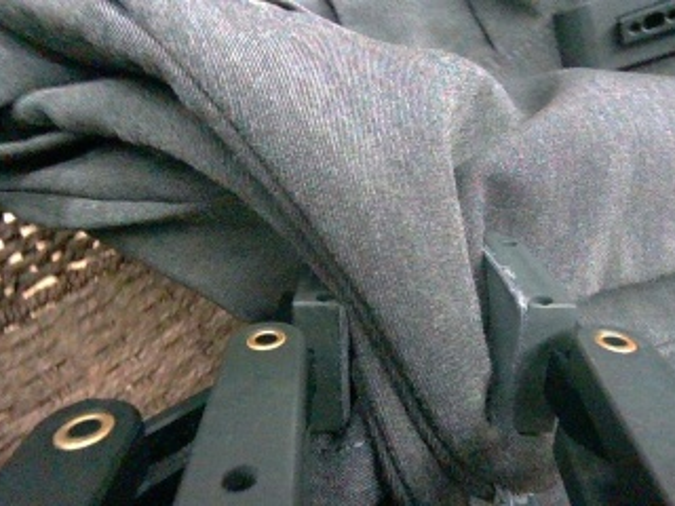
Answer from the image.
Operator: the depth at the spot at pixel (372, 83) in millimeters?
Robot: 76
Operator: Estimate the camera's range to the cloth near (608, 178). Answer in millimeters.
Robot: 107
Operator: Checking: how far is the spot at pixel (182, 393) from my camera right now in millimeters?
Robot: 187
